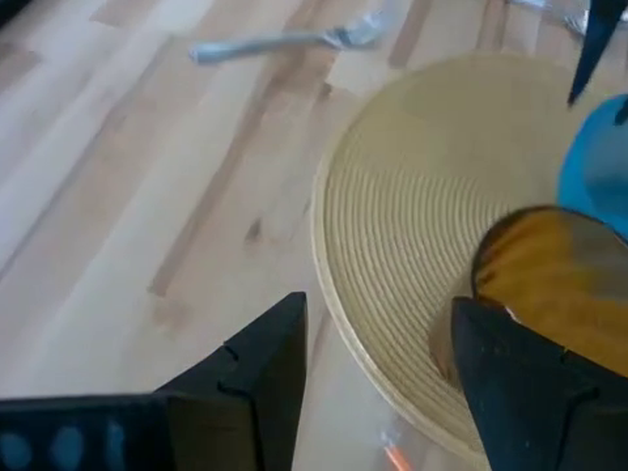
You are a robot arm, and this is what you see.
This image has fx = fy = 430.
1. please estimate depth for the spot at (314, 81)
374mm
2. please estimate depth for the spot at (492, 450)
81mm
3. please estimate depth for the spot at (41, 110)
347mm
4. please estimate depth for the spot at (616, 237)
189mm
